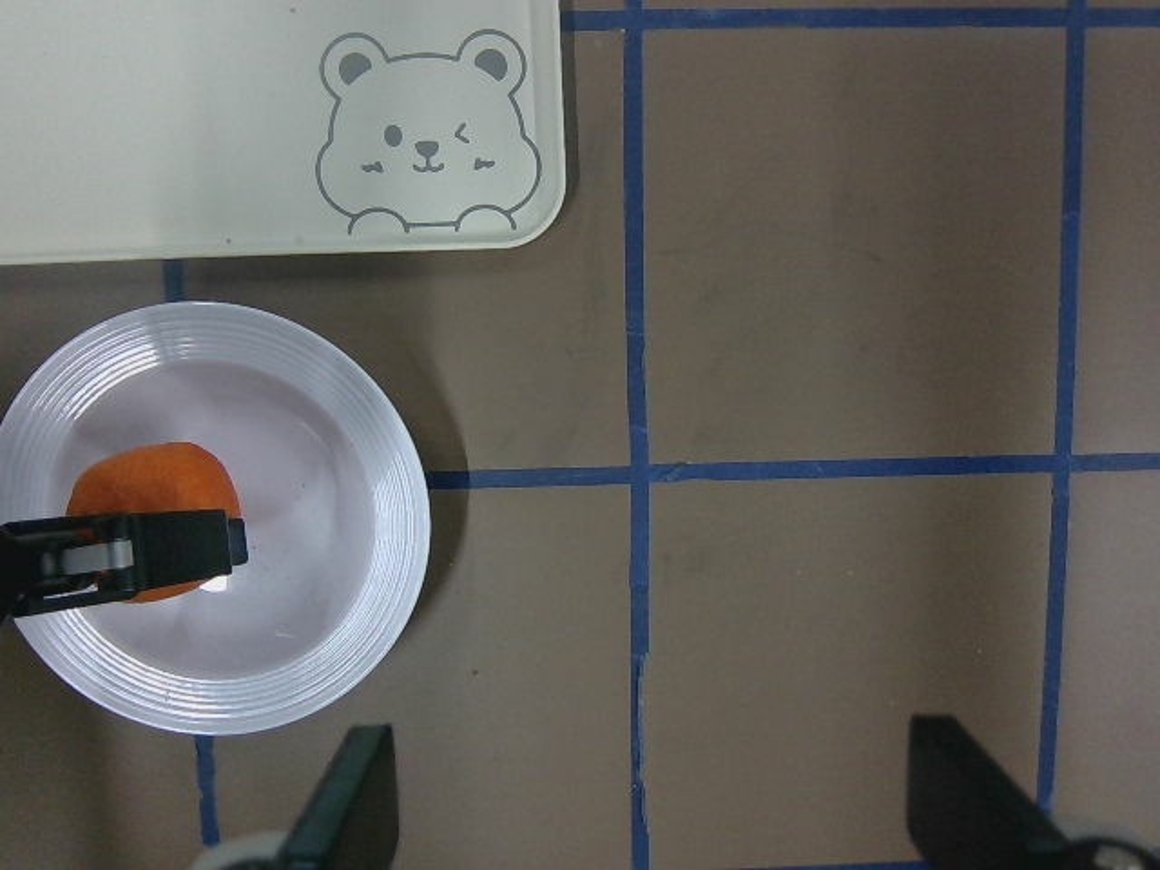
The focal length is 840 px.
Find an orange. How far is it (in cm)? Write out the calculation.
Location: (154, 479)
Opposite edges: (79, 478), (231, 480)
Apparent size = √((231 − 79)² + (480 − 478)²) = 152 px
Actual size ≈ 6.8 cm
Depth = focal length × actual size / apparent size = 840 × 6.8 / 152 = 37.6 cm
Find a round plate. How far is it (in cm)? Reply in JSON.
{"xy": [243, 653], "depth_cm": 44.4}
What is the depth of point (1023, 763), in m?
0.487
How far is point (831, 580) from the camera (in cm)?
47.0
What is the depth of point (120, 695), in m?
0.431
